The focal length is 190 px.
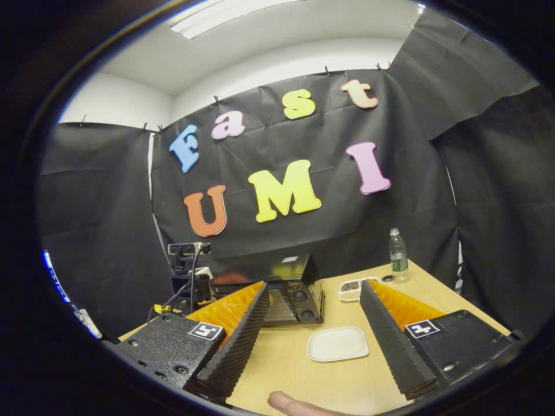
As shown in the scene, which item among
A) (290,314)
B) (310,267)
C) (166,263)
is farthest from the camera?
(166,263)

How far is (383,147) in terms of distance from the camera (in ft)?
2.62

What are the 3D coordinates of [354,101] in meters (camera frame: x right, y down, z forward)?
(0.423, -0.739, 0.854)

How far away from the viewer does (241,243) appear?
988mm

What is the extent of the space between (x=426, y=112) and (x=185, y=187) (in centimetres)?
157.4

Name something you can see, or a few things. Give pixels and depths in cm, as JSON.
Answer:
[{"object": "small white square plate", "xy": [338, 343], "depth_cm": 31.1}]

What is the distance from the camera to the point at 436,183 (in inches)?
27.42

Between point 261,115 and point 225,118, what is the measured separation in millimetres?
255

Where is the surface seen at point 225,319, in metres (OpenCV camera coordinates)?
(-0.035, 0.073, 0.087)

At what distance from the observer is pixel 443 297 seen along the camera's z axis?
0.29 meters

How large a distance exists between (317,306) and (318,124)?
0.98 m

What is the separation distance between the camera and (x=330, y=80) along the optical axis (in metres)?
0.91

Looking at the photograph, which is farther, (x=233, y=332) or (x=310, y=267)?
(x=310, y=267)

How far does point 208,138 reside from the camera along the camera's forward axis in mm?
1062

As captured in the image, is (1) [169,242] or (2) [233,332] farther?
(1) [169,242]

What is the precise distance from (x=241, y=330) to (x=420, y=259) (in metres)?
1.03

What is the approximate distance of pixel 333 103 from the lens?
0.89 meters

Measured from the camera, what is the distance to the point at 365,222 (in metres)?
0.82
